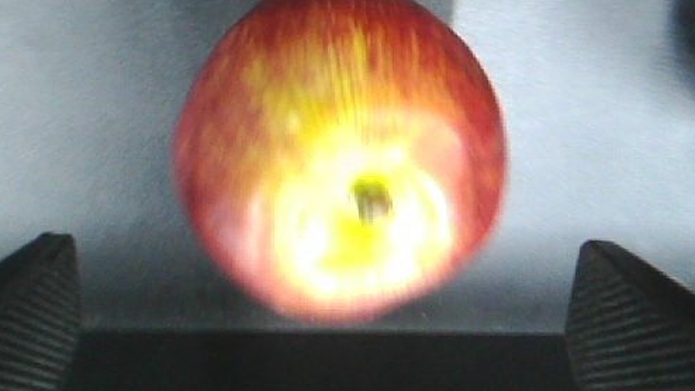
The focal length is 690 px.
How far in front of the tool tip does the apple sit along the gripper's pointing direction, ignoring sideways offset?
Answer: 0.6 inches forward.
